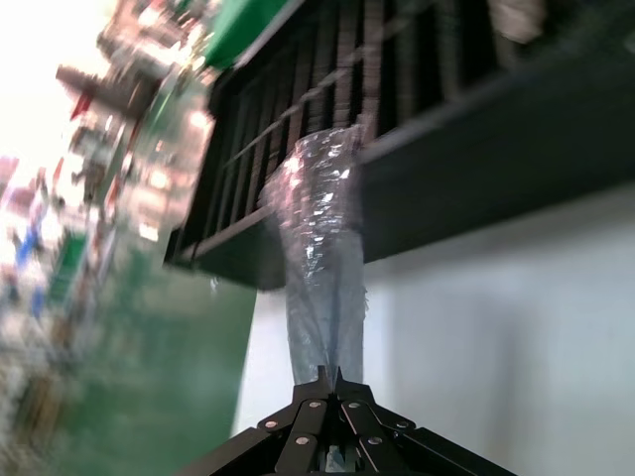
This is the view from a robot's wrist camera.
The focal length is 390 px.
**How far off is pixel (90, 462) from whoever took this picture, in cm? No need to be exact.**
About 380 cm.

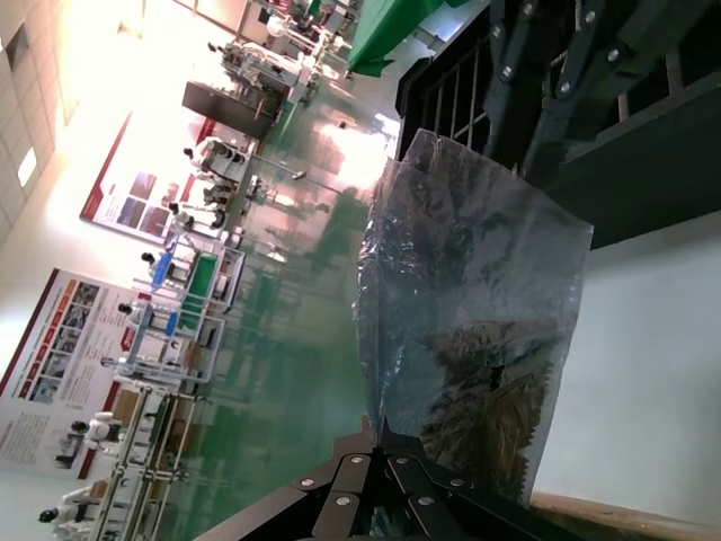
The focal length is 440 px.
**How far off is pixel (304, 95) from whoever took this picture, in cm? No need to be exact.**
About 637 cm.

